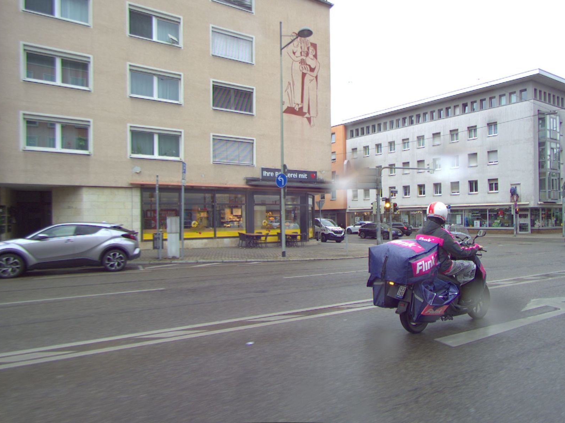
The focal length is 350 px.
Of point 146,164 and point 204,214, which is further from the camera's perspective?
point 204,214

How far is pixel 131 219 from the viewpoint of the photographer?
54.9ft

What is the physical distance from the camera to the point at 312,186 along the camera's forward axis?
21658 mm

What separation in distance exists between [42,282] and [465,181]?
4105 centimetres

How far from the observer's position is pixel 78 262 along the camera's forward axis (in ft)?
34.5

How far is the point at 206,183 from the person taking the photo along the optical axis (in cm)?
1813

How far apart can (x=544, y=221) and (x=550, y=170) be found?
5.47 metres

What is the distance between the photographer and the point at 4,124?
1436 cm

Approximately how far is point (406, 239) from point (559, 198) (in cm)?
4427

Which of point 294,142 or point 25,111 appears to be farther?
point 294,142

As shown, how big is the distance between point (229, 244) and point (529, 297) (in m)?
14.6

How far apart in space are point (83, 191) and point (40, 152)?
86.8 inches

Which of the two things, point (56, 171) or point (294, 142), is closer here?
point (56, 171)

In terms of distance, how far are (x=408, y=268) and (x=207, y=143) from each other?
1584 cm

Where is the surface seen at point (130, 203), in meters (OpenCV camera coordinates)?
(-7.26, -0.36, 16.69)

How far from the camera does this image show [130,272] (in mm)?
10199

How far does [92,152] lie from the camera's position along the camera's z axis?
15.9 m

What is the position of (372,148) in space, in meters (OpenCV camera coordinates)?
(12.56, -8.38, 48.28)

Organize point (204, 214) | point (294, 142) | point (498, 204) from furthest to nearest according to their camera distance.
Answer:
point (498, 204) > point (204, 214) > point (294, 142)

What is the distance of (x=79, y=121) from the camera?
15749 millimetres

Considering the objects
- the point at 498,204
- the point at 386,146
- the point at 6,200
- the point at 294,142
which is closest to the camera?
the point at 6,200

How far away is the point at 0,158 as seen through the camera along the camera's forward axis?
14.3 meters

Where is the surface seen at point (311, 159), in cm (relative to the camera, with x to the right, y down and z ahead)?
(182, -314, 2181)
